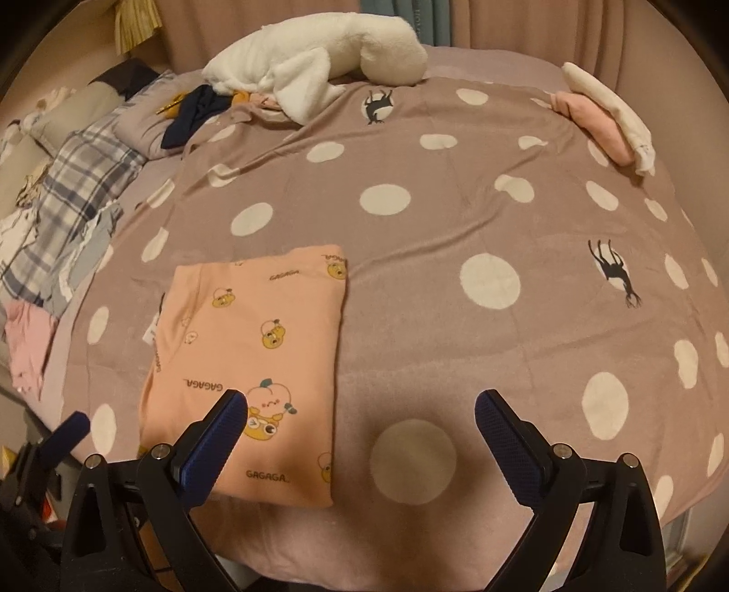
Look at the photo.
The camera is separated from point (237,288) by 26 cm.
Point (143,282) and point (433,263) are 41 cm apart.
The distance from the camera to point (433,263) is 28 cm.
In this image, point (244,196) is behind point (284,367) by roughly 18 cm.
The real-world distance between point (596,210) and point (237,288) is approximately 51 cm.
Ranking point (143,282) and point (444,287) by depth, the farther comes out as point (143,282).
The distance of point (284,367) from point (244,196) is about 32 cm.
